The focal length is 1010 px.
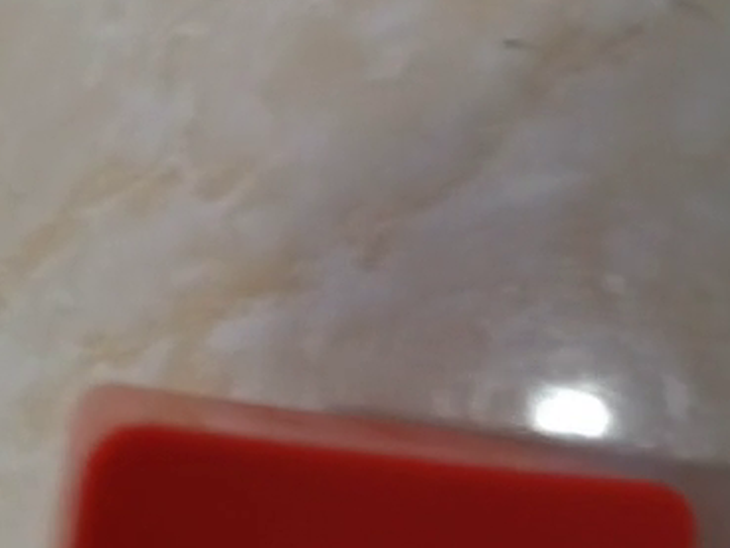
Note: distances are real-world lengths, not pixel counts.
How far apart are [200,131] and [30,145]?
0.048 metres

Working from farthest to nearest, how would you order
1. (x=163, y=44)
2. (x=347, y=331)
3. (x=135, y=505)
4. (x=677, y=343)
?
(x=163, y=44) → (x=347, y=331) → (x=677, y=343) → (x=135, y=505)

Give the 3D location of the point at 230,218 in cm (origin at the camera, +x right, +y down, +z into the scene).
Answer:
(-2.4, -1.0, 18.1)

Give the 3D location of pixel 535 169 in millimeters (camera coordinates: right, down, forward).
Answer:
(26, -16, 153)

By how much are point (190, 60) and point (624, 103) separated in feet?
0.284

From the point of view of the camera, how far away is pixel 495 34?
6.30 inches

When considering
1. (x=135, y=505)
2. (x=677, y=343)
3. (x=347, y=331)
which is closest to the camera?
(x=135, y=505)

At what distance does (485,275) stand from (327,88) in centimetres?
4.6

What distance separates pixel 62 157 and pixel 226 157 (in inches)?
1.74

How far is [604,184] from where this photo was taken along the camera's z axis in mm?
147

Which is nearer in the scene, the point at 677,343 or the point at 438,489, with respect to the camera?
the point at 438,489

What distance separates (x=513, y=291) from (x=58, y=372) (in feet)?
0.314

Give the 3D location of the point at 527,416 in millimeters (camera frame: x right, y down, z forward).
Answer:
(24, 21, 148)

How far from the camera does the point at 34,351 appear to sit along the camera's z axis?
20.0cm

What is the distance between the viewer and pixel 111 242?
0.194 metres

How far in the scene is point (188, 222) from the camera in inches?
7.28

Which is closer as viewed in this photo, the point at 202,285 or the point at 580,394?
the point at 580,394

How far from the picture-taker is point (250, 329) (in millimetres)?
174

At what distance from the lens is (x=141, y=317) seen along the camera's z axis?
0.614 feet

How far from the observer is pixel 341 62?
17.4 cm

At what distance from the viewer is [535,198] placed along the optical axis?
153mm

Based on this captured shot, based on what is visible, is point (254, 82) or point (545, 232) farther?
point (254, 82)
